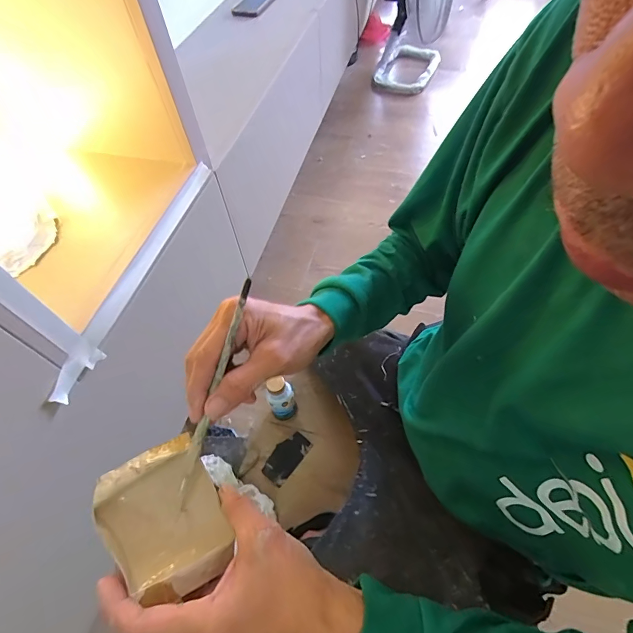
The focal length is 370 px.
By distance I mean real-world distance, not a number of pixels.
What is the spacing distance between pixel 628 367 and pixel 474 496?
0.845ft

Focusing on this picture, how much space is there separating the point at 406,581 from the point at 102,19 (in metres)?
0.779

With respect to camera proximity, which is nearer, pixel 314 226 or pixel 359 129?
pixel 314 226

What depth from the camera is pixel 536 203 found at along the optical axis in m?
0.240

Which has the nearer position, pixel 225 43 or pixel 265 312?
pixel 265 312

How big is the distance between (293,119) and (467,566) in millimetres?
1033

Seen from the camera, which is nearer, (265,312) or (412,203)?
(265,312)

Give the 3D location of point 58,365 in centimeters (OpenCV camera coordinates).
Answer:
(-28.3, 5.3, 40.9)

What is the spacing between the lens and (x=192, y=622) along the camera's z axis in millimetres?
221

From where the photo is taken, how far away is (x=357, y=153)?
1.504m

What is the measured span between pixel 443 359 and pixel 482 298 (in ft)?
0.362

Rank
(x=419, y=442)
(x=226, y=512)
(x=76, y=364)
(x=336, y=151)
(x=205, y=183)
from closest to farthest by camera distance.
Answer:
(x=226, y=512), (x=76, y=364), (x=419, y=442), (x=205, y=183), (x=336, y=151)

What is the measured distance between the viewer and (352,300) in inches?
13.60

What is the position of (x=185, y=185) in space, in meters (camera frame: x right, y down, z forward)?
(-0.199, -0.198, 0.565)

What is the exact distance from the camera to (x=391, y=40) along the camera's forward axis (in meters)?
1.826

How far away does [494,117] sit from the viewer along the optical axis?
0.276 m

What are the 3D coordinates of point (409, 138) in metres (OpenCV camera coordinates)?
(0.391, -0.747, 1.573)

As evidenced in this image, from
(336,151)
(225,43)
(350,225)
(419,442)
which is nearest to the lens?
(419,442)

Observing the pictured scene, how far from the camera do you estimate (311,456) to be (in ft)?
2.797

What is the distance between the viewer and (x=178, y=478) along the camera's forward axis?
29.4cm

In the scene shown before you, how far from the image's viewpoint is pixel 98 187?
2.025ft

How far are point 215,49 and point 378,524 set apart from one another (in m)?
1.091

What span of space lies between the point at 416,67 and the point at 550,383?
2.211 m
